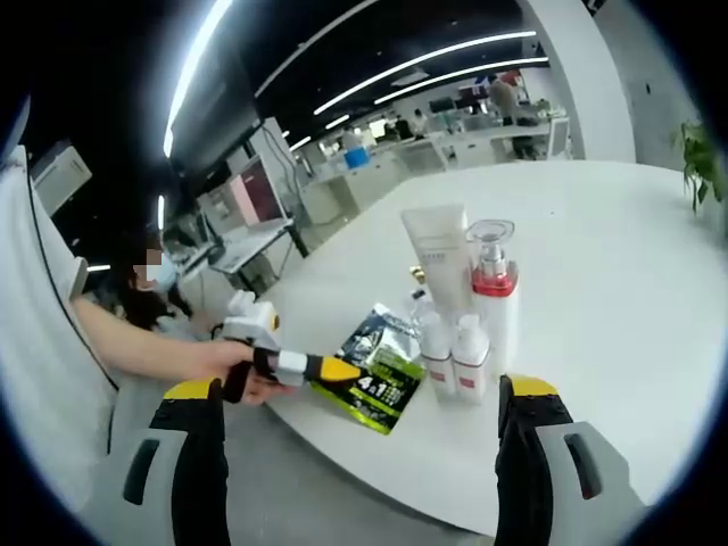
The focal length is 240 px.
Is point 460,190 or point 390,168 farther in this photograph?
point 390,168

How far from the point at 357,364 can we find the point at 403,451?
0.441 ft

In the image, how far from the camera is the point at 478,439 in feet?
0.566

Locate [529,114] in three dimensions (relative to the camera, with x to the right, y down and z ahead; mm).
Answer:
(2474, -2348, 2276)

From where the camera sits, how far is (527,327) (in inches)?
9.87

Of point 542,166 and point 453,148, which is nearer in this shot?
point 542,166

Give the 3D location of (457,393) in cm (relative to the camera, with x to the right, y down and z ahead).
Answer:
(9.8, 11.9, 20.8)

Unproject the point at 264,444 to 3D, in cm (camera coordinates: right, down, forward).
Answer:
(-14.0, 24.8, 26.9)

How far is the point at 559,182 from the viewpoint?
1.741 ft

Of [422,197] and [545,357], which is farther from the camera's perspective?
[422,197]

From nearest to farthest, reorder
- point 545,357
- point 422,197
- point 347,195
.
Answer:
point 545,357, point 422,197, point 347,195

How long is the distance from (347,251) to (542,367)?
0.579 metres

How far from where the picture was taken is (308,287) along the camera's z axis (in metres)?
0.602

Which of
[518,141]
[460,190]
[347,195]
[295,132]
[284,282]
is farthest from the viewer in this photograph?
[295,132]

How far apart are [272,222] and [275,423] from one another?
0.661 meters

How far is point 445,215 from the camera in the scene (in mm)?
185

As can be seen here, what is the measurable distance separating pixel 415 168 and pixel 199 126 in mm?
1910

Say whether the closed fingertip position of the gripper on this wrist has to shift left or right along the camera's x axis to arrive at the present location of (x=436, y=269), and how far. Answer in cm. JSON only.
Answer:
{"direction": "right", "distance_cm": 5.9}

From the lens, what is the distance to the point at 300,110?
395.4 centimetres

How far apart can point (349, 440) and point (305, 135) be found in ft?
17.360

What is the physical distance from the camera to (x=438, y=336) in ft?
0.593

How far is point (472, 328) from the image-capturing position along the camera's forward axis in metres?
0.161

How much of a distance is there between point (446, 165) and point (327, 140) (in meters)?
3.526

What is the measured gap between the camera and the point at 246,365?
264 mm

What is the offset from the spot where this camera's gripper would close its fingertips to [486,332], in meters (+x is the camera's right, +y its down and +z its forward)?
(0.090, -0.009, 0.044)

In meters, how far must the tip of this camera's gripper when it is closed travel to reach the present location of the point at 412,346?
0.190

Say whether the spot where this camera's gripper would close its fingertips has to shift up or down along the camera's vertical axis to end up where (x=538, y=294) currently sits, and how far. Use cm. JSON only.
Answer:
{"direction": "up", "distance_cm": 2.7}
